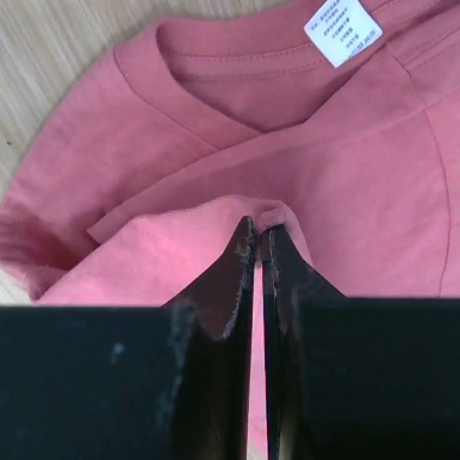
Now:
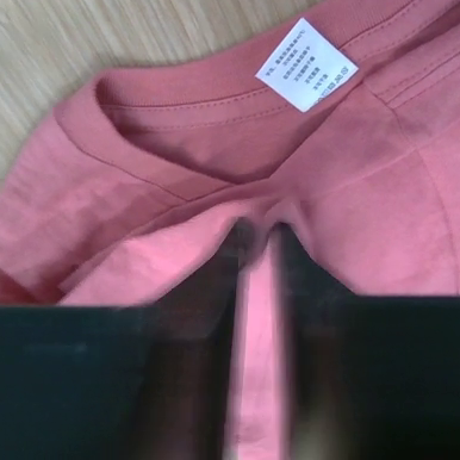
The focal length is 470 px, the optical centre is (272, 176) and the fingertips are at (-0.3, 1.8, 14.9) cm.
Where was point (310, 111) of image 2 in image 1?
[341, 67]
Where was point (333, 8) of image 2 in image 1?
out of view
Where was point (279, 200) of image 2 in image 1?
[302, 150]
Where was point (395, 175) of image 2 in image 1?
[404, 132]
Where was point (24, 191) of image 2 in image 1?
[67, 132]
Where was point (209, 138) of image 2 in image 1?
[248, 89]
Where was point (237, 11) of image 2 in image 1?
out of view
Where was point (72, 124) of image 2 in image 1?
[129, 66]
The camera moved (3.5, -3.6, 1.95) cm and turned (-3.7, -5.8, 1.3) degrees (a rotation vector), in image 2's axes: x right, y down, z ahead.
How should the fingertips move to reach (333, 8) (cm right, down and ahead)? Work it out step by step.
Same point in image 1: out of view, so can't triangulate
Depth ≈ 16.9 cm
Right of the camera = (x - centre x) × depth / focal length = (333 - 272) × 16.9 / 470 = 2.2 cm
Down from the camera = (y - centre y) × depth / focal length = (8 - 176) × 16.9 / 470 = -6.0 cm
Offset = (right, down, depth) - fingertips = (2.2, -6.0, 16.9) - (-0.3, 1.8, 14.9) = (2.5, -7.8, 2.0) cm
If I closed now, would that point be between the fingertips? no
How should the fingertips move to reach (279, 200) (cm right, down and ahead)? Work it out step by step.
Same point in image 1: (302, 150)
Lens distortion: small
Corrected for the turn = (302, 150) rotated by (3.7, 5.8, -1.3) degrees = (350, 118)
Disparity in y = 118 - 200 = -82 px
Pixels from centre = 118 - 176 = -58 px
Depth = (focal length × move down - pixels from centre × move ahead) / disparity = (470 × (-3.6) - (-58) × 1.95) / (-82) = (-1692 - (-113.1)) / (-82) = -1578.9 / (-82) = 19.3 cm
Right of the camera = (x - centre x) × depth / focal length = (279 - 272) × 19.3 / 470 = 0.3 cm
Down from the camera = (y - centre y) × depth / focal length = (200 - 176) × 19.3 / 470 = 1.0 cm
Offset = (right, down, depth) - fingertips = (0.3, 1.0, 19.3) - (-0.3, 1.8, 14.9) = (0.6, -0.8, 4.4) cm
If I closed now, would that point be between the fingertips? no
